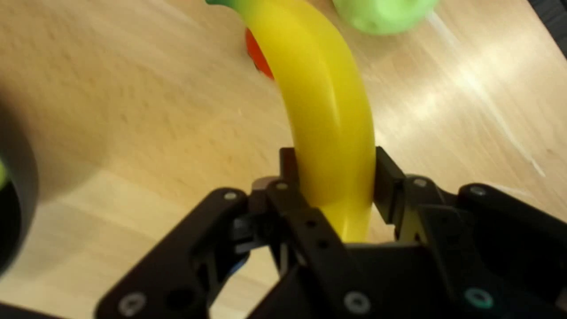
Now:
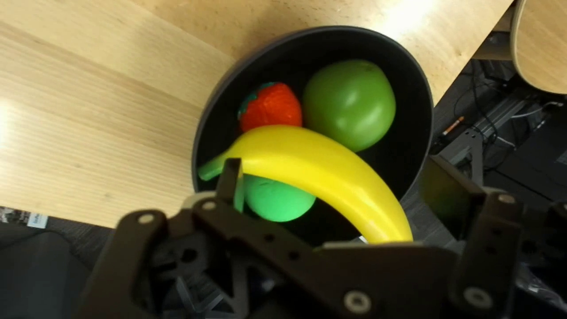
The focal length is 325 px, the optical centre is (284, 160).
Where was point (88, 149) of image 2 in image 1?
out of view
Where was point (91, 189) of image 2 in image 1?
out of view
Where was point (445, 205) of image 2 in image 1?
on the gripper
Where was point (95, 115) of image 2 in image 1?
out of view
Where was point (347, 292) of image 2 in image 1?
on the gripper
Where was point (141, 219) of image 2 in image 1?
on the gripper
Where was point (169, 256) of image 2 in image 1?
on the gripper
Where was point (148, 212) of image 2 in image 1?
on the gripper
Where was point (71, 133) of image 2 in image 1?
out of view
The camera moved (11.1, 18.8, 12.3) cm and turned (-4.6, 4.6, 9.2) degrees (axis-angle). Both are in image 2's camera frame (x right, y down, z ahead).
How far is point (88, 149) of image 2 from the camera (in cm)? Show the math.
Same point in image 1: out of view, so can't triangulate
Estimated depth ≈ 22.9 cm
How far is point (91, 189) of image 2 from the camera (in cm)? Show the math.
Same point in image 1: out of view, so can't triangulate
Estimated depth ≈ 24.6 cm
